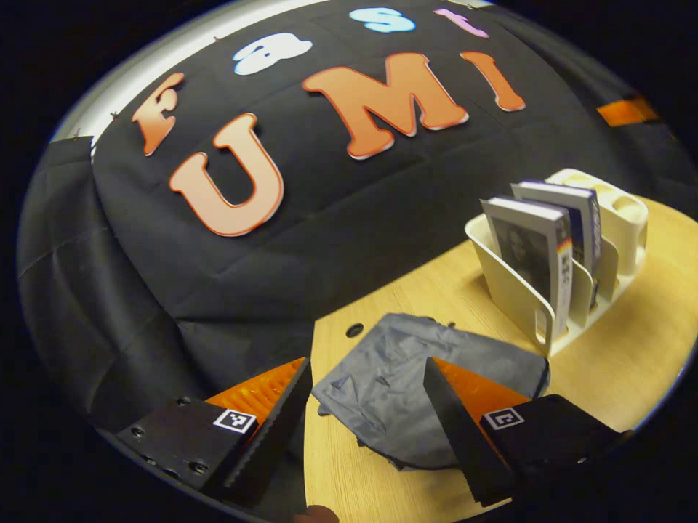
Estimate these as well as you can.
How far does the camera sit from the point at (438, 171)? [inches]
22.1in
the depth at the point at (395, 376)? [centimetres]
37.2cm
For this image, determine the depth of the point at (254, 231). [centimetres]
57.1cm
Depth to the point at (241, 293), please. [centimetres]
65.2cm
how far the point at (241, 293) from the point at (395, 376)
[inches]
20.4in
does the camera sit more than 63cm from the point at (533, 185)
no
